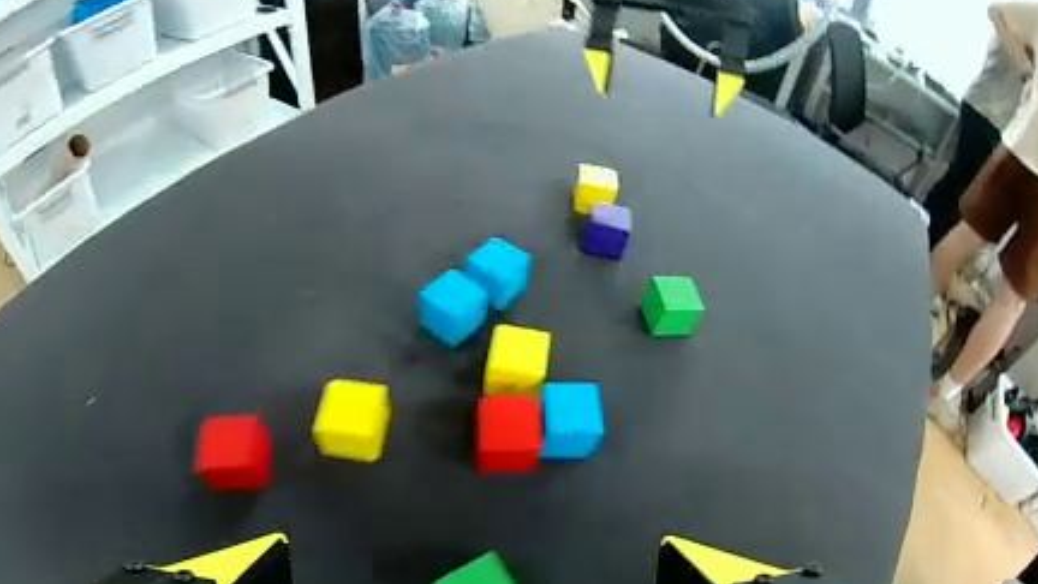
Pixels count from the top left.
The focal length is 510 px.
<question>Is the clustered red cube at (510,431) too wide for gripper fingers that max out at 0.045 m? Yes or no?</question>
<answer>no</answer>
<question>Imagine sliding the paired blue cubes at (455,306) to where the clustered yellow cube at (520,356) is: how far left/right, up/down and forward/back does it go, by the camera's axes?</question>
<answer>right by 0.037 m, down by 0.030 m, back by 0.019 m</answer>
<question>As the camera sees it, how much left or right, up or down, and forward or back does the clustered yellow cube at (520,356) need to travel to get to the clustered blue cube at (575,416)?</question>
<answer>right by 0.027 m, down by 0.031 m, back by 0.021 m</answer>
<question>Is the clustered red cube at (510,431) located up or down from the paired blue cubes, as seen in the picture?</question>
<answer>down</answer>
